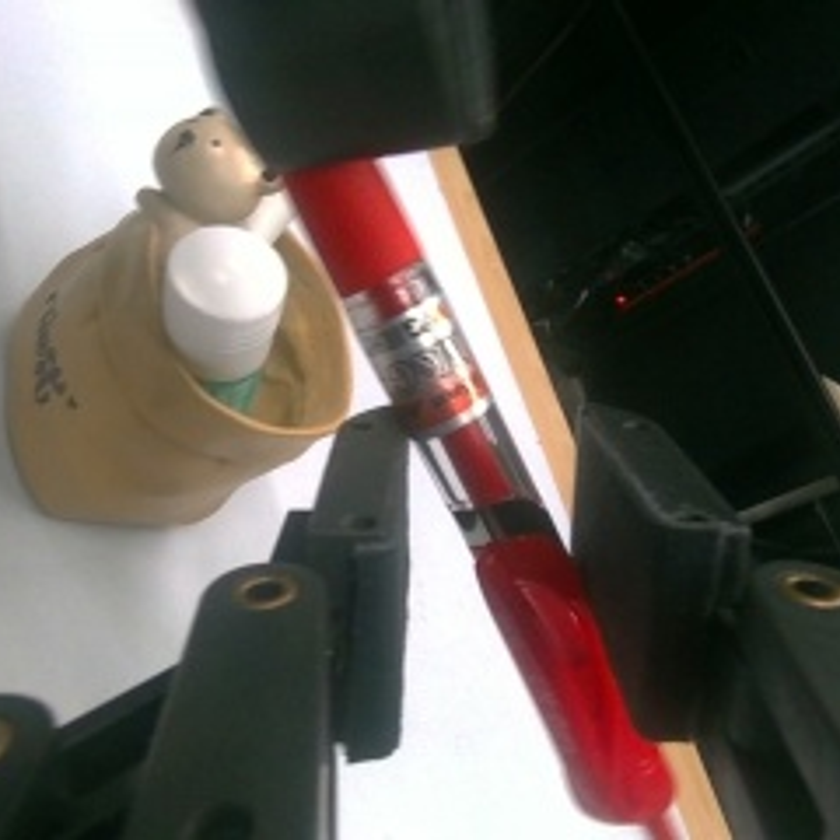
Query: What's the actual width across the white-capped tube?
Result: about 2.6 cm
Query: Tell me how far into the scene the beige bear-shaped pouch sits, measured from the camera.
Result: about 18.5 cm
